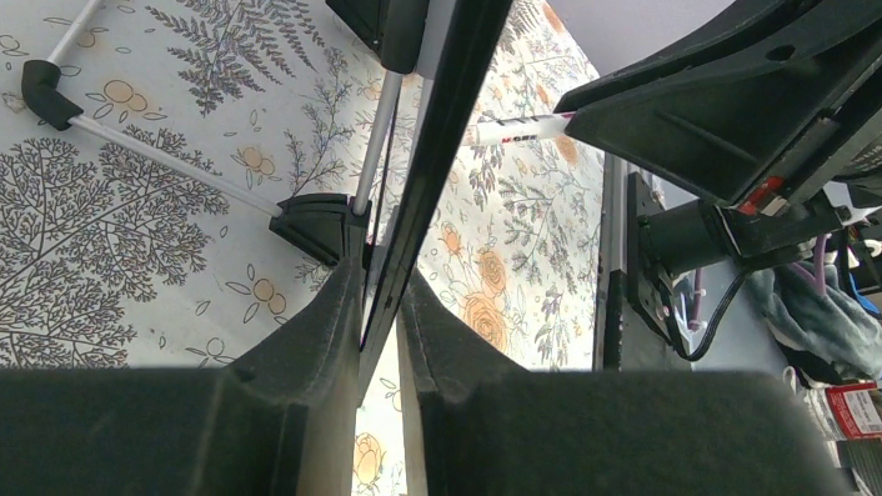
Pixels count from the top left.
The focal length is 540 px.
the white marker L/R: Right.
